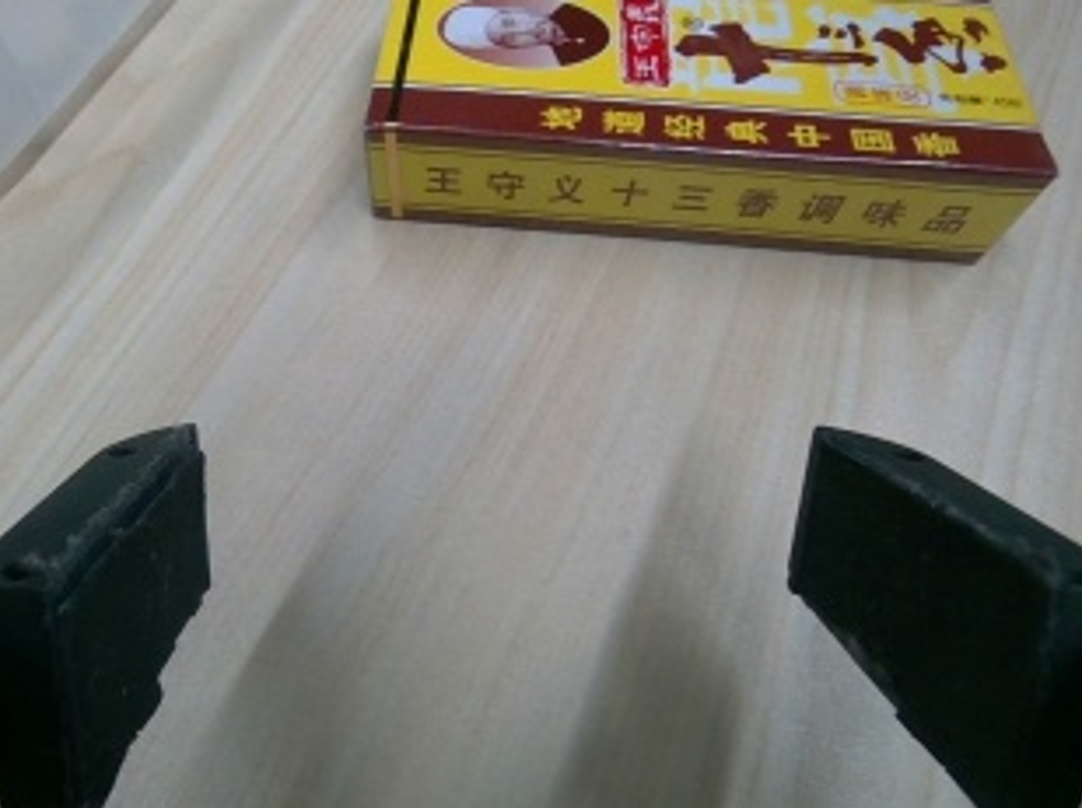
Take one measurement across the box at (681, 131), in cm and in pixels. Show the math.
Real size ~ 11.9 cm
Edge pixels: (365, 131), (1038, 131)
Size in pixels = 1038 - 365 = 673 px
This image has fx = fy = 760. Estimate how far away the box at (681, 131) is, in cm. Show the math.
Distance from the camera = focal length * real size / size in pixels = 760 * 11.9 / 673 = 13.4 cm
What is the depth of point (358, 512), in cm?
12.7
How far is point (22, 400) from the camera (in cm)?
13.8
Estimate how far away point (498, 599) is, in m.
0.119
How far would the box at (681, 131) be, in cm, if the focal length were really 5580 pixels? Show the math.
Distance from the camera = focal length * real size / size in pixels = 5580 * 11.9 / 673 = 98.7 cm
